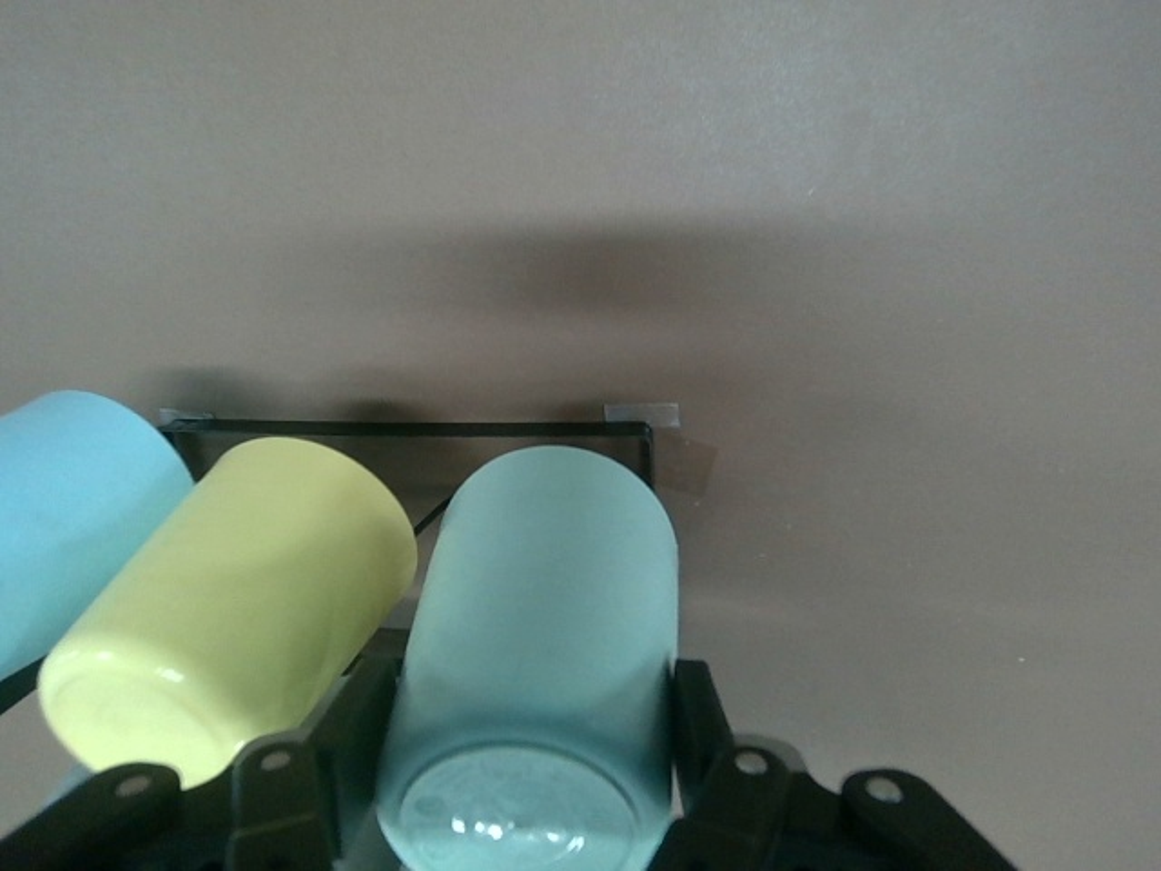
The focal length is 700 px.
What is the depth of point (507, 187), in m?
0.262
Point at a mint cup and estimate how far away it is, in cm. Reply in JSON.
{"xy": [534, 601], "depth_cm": 14.5}
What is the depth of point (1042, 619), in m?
0.293
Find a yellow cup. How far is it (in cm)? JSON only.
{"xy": [225, 608], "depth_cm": 17.2}
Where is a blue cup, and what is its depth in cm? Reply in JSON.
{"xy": [64, 519], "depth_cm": 20.0}
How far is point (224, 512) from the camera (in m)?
0.196
